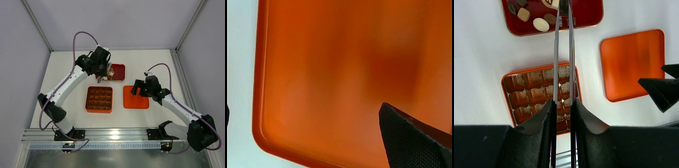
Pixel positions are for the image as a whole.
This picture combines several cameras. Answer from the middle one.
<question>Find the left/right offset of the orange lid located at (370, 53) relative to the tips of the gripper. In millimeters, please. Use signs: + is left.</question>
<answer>-55</answer>
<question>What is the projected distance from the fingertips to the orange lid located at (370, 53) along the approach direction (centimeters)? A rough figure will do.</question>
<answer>7</answer>
